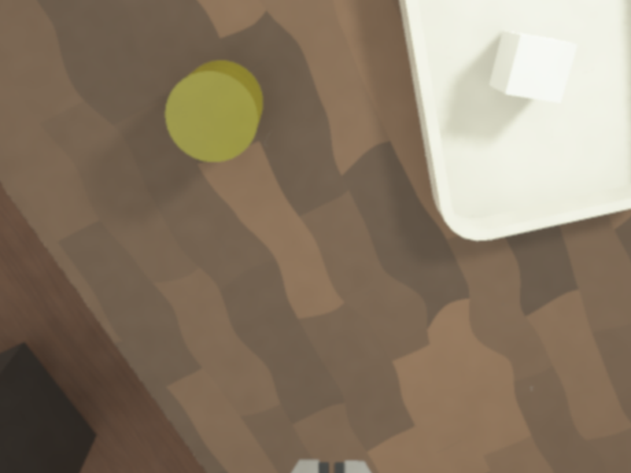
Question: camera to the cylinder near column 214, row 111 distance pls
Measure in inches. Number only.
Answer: 12.1

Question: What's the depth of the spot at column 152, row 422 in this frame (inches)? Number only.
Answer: 56.3

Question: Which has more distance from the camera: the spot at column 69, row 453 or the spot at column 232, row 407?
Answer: spot at column 69, row 453

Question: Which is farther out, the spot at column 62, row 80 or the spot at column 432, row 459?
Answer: spot at column 432, row 459

